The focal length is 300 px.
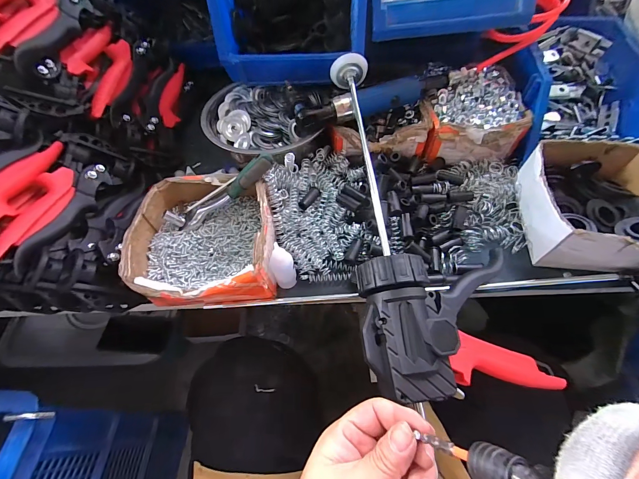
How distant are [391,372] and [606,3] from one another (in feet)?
2.584

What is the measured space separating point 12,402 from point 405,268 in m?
0.536

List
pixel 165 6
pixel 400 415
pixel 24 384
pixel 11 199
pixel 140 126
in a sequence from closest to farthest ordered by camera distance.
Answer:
1. pixel 400 415
2. pixel 11 199
3. pixel 140 126
4. pixel 165 6
5. pixel 24 384

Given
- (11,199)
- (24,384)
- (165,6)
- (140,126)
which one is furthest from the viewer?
(24,384)

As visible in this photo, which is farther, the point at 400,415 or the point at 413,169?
the point at 413,169

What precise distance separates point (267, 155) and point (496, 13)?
0.331 m

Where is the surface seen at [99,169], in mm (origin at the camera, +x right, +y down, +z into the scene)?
(-279, -89, 378)

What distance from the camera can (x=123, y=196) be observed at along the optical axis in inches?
16.11

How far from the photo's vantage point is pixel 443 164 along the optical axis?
0.432m

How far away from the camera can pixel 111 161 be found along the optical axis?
0.410 metres

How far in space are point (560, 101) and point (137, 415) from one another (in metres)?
0.931

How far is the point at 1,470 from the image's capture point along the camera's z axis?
0.345 metres

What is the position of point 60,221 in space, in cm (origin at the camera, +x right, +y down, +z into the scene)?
(-29.3, -2.0, 33.7)

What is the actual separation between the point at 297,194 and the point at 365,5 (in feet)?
0.804

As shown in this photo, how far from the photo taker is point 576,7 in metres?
0.514

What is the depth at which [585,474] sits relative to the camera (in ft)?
0.312

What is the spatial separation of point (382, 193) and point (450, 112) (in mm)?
157

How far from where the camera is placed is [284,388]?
40.3 centimetres

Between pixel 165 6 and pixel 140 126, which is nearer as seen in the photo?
pixel 140 126

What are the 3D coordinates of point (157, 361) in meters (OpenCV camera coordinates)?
(-0.366, 0.276, 0.675)

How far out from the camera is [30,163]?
0.342 metres

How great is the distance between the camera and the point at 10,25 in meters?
0.342

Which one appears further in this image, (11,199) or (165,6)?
(165,6)
